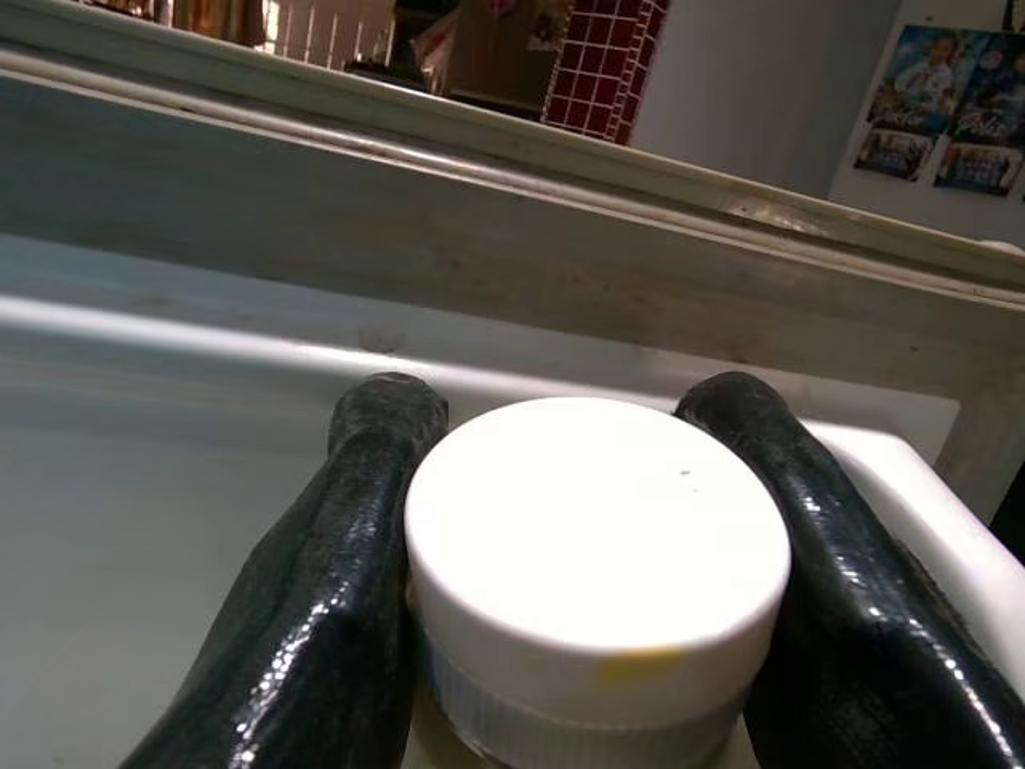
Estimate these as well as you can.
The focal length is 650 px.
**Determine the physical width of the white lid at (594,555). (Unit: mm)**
35 millimeters

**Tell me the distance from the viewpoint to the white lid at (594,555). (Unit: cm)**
6.1 centimeters

